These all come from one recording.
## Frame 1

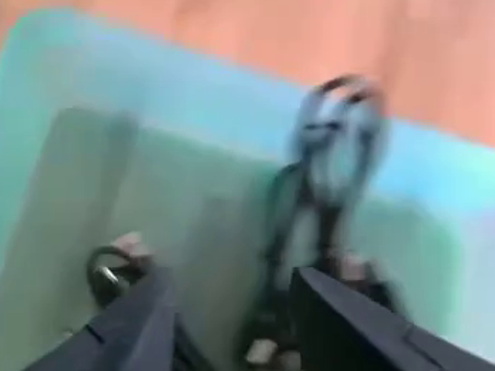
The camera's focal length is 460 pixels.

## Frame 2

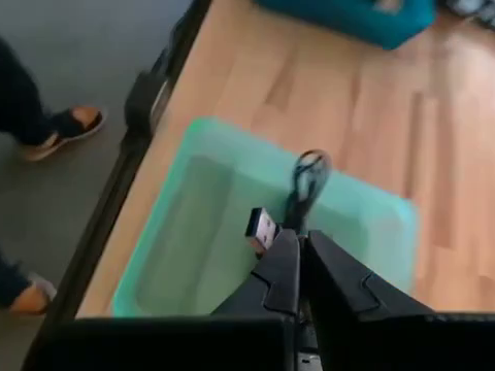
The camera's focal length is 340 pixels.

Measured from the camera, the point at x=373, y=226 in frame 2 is 39 cm away.
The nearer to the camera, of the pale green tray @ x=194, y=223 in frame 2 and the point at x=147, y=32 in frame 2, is the pale green tray @ x=194, y=223 in frame 2.
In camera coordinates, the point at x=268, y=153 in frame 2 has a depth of 38 cm.
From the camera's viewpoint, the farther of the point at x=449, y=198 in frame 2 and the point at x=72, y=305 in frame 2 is the point at x=449, y=198 in frame 2.
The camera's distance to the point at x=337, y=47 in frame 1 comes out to 27 cm.
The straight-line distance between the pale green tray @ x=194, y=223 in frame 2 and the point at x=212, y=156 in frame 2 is 8 cm.
